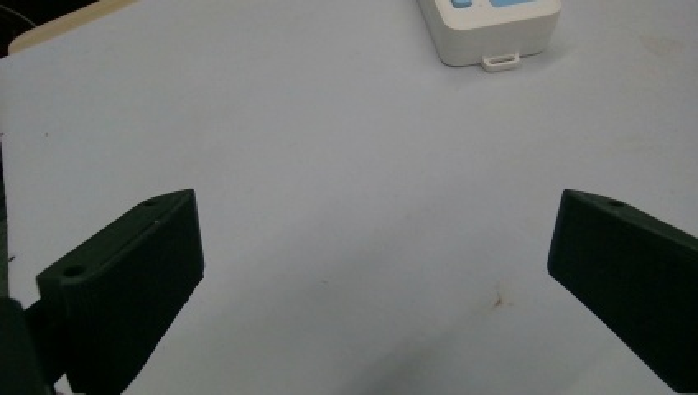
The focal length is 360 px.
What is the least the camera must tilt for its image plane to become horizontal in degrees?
33
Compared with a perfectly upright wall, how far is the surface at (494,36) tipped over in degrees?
6
